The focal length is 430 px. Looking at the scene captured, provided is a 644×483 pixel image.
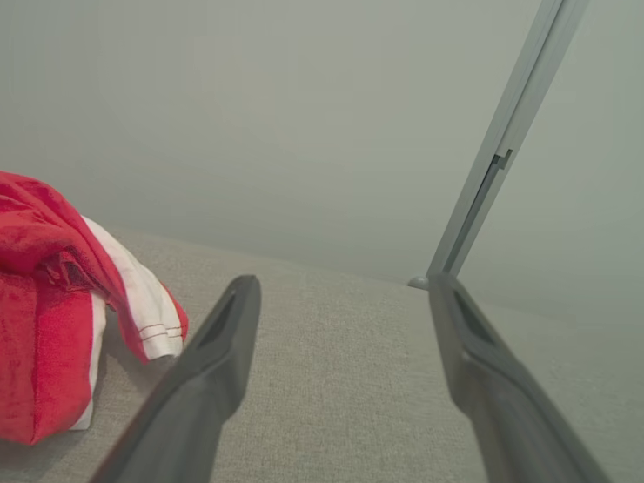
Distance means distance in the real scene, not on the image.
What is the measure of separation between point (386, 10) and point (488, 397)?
0.638 m

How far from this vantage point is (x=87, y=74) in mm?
624

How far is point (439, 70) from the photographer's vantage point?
635 mm

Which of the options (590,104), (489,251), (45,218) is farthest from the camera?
(489,251)

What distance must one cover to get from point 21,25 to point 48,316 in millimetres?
557

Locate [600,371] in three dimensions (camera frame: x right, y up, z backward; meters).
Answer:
(0.278, -0.129, -0.401)

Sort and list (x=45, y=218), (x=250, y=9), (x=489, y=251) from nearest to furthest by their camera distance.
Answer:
(x=45, y=218) → (x=250, y=9) → (x=489, y=251)

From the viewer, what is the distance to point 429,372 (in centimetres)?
32.9

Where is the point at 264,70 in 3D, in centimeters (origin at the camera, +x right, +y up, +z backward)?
(-8.2, 24.6, -62.9)

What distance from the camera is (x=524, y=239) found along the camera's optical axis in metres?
0.774

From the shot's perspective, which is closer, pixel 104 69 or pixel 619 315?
pixel 104 69

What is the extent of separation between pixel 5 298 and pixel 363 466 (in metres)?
0.197

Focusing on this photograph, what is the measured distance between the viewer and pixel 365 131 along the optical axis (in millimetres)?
671

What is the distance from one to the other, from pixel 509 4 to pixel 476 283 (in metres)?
0.476

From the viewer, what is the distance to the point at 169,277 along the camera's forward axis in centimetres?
37.3

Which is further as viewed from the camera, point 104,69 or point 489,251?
point 489,251

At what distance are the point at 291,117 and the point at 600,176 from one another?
1.780 ft

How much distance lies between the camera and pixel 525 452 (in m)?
0.059

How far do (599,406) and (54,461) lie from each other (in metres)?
0.391

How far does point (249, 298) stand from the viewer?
9.7 cm

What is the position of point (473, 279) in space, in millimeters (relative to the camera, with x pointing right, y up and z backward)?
(296, -74, -813)

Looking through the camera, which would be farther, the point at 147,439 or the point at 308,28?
the point at 308,28

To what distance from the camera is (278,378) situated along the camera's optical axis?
0.288 meters
